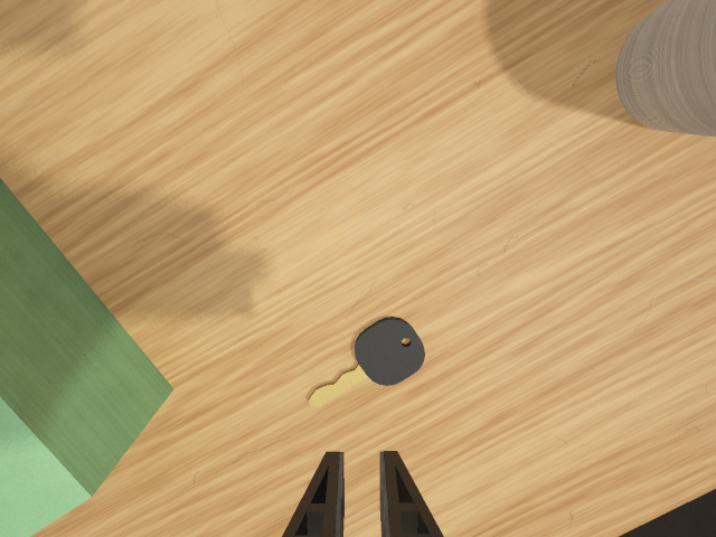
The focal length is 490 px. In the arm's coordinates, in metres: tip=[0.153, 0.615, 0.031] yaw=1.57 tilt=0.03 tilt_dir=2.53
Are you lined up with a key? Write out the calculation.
Key: pixel (378, 358)
Spot straight below the gripper: (356, 335)
Error right in the image: about 0.009 m
Error up in the image: about -0.009 m
Image right, in the arm's axes = (cos(yaw), sin(yaw)) = (cos(1.57), sin(1.57)) = (0.001, 1.000)
Image up, in the arm's axes = (-sin(yaw), cos(yaw)) = (-1.000, 0.001)
Move = error right * image right + error up * image up = 0.009 * (0.001, 1.000) + (-0.009) * (-1.000, 0.001) = (0.009, 0.009) m
Target = tip + move = (0.153, 0.615) + (0.009, 0.009) = (0.162, 0.624) m
Distance to move = sqrt(0.009^2 + 0.009^2) = 0.013 m
Lined up (within 0.02 m)? 0.013 < 0.02, so yes
